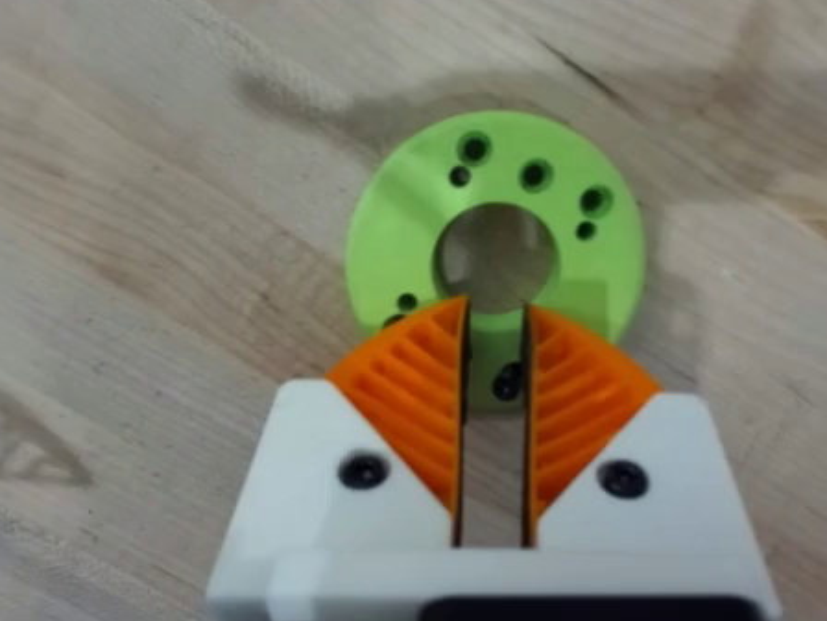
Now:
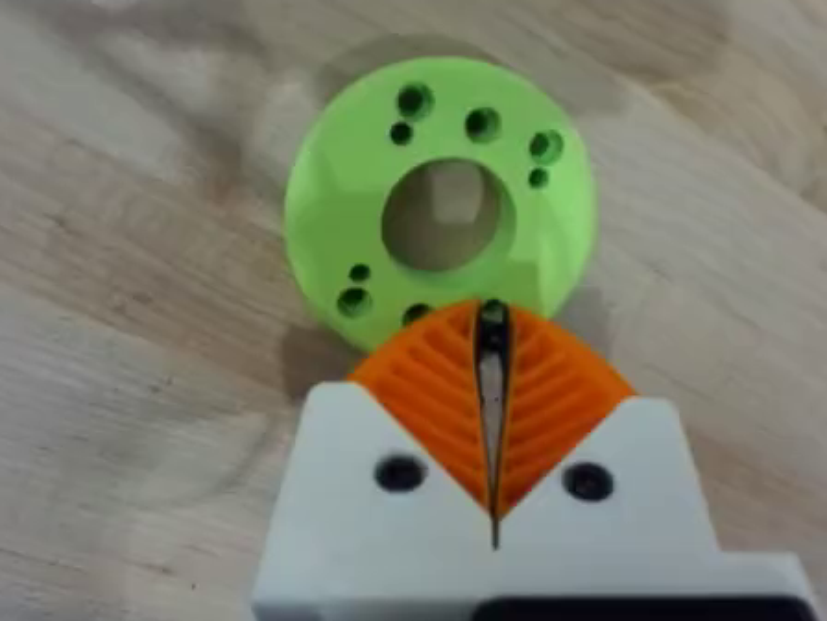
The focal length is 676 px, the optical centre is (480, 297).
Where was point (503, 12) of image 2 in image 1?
[662, 142]
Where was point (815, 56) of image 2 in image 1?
out of view
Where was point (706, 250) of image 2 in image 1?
out of view
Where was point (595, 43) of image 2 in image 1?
[748, 173]
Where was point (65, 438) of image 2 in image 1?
[237, 483]
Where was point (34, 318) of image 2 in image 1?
[231, 376]
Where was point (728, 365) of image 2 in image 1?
out of view
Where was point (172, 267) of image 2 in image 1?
[347, 344]
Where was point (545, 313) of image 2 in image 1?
hidden
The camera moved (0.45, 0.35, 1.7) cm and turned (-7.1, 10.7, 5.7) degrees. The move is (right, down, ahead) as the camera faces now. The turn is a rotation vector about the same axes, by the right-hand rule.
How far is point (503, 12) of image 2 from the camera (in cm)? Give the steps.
Same point in image 1: (662, 142)
Lens distortion: small
Without the rotation = (662, 142) rotated by (7.1, -10.7, -5.7) degrees = (516, 45)
Disparity in y = 45 − 12 = 33 px
Pixels from centre = 45 − 297 = -252 px
Depth = (focal length × move down − pixels from centre × move ahead) / disparity = (676 × 0.35 − (-252) × 1.7) / 33 = (236.6 − (-428.4)) / 33 = 665 / 33 = 20.2 cm
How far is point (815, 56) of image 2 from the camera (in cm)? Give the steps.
Same point in image 1: out of view, so can't triangulate
Estimated depth ≈ 22.3 cm
